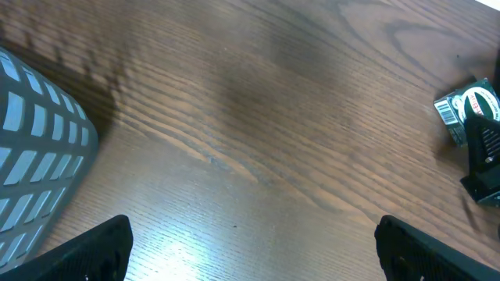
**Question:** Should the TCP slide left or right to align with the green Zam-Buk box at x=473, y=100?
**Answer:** Easy: right.

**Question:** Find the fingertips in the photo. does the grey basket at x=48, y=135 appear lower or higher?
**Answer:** The grey basket at x=48, y=135 is higher in the photo.

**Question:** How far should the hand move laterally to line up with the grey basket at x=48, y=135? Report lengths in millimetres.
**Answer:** Roughly 146 millimetres to the left.

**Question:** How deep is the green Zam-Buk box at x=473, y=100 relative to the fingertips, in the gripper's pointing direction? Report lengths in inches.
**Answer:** That'd be 8.8 inches.

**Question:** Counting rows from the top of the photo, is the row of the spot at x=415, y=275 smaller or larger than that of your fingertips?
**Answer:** The row number is larger for the spot at x=415, y=275.

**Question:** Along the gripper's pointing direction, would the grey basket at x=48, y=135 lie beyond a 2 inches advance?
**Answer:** yes

